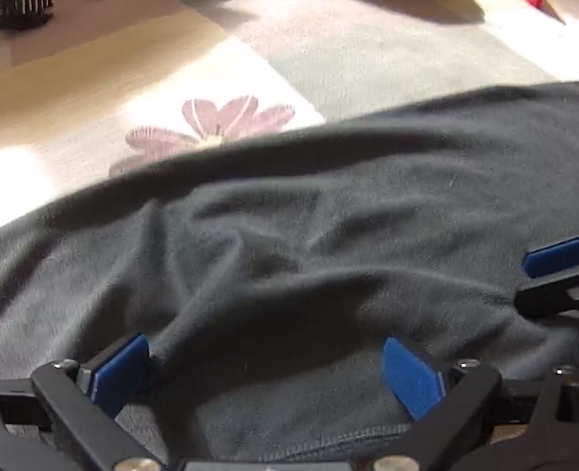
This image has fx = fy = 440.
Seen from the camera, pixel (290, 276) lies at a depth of 177 millimeters.
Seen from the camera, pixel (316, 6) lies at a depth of 370 millimeters.
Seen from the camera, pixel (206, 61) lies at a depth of 300 millimeters.
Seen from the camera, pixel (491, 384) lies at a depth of 89 millimeters.
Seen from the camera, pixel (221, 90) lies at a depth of 277 millimeters.
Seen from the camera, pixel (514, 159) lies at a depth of 241 millimeters.
